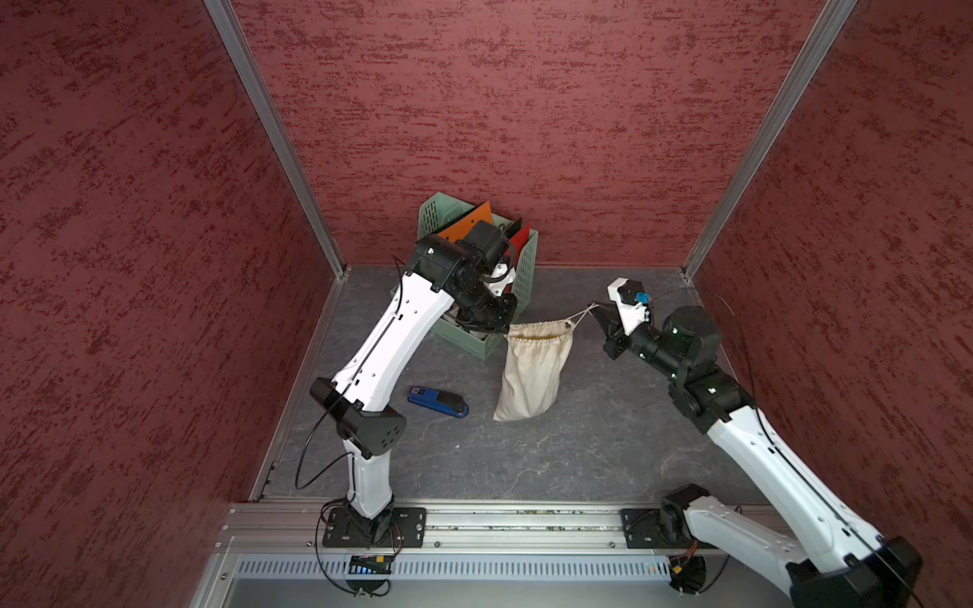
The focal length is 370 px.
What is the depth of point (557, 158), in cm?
96.3
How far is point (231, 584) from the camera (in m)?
0.70
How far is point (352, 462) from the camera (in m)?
0.56
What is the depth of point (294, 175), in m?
0.98
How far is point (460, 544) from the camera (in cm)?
74.9
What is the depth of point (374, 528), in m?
0.66
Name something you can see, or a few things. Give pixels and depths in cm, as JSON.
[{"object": "blue black stapler", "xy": [455, 405], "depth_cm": 88.9}]
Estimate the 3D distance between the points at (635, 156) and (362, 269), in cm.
90.3
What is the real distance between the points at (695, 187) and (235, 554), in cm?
139.3
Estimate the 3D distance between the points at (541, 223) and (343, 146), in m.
0.58
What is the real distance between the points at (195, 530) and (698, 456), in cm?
105.0
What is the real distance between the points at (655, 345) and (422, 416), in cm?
58.4
